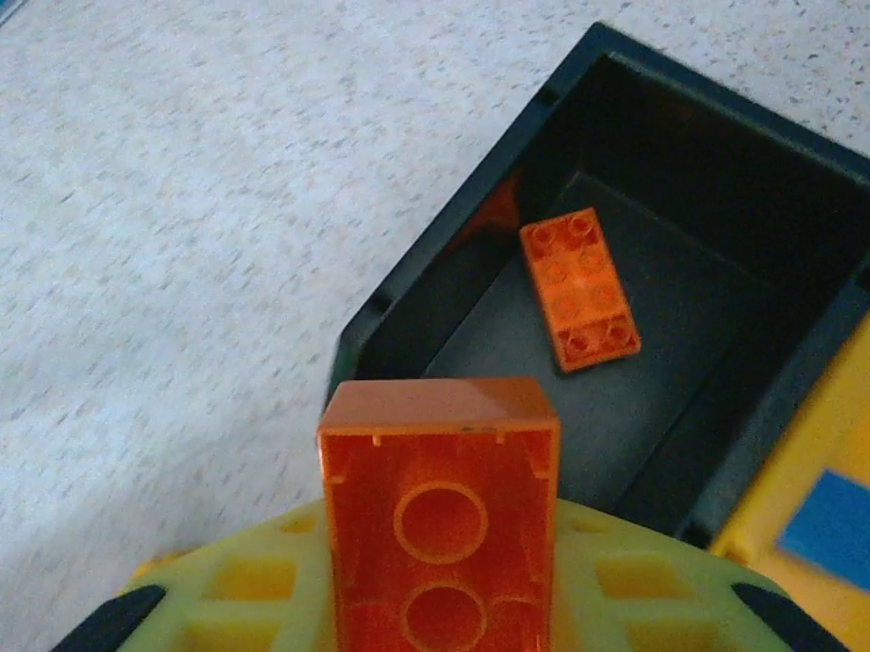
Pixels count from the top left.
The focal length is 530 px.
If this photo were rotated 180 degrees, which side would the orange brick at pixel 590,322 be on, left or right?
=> Left.
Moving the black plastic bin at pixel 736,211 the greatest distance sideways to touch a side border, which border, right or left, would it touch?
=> Left.
